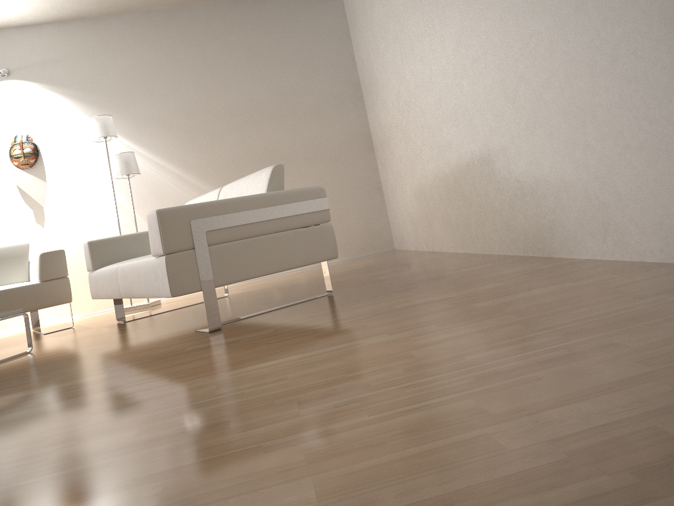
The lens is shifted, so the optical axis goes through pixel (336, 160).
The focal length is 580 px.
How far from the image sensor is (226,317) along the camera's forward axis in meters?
3.00

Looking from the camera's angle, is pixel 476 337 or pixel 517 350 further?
pixel 476 337

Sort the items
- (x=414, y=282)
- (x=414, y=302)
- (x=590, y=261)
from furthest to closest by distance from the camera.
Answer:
(x=414, y=282) → (x=590, y=261) → (x=414, y=302)

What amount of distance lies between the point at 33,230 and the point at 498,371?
16.9ft

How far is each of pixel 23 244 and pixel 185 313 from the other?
6.40ft

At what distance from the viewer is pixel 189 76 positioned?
5686 millimetres

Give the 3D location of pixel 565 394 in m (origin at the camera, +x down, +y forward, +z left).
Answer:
(0.39, 0.97, -0.38)

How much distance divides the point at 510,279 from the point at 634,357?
1.27m

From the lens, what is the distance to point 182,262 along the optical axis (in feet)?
8.32

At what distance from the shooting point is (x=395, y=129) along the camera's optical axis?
16.4ft

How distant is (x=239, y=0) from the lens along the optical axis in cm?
587

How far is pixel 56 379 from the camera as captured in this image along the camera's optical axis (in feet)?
6.99

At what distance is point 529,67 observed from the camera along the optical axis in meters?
2.65

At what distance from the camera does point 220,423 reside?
1.20 metres

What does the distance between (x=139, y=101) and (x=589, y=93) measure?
14.5 ft

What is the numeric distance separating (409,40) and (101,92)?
3105 mm

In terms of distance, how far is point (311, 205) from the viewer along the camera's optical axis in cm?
295

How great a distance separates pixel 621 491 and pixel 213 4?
18.9 feet

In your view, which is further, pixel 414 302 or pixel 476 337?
pixel 414 302

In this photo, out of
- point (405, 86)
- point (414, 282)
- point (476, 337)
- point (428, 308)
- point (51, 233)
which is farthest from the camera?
point (51, 233)

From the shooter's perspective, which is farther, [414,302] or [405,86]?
[405,86]

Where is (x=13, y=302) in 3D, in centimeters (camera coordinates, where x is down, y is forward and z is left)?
(97, 397, 223)

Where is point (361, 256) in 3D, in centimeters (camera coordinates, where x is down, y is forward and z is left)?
(94, 568, -24)
